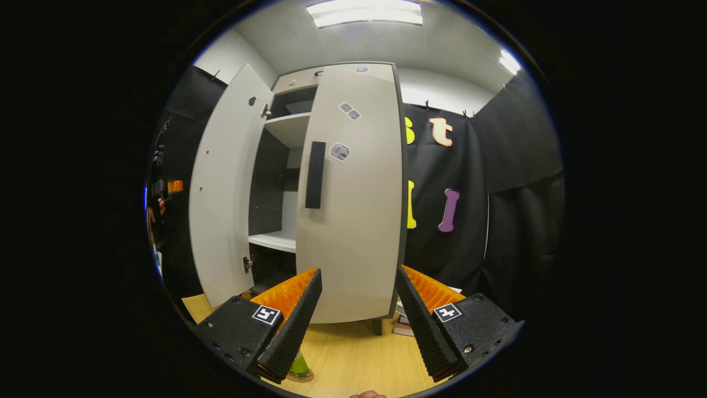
Q: For point x=409, y=103 and point x=222, y=160, how much farther from the camera is the first? A rough figure will do. Tell me briefly.
A: Roughly 0.49 m.
Q: depth check: point x=477, y=209 beyond point x=244, y=183?
A: Yep
Q: is point x=263, y=119 more distant from the lens than point x=390, y=226
A: Yep
Q: How far is point x=222, y=160 away from point x=390, y=226? A rough figure will do. Tell me briefly.
A: Just about 0.50 m.
Q: distance camera point x=310, y=170
A rough figure will do. Tell me briefly.
A: Close to 0.33 m.
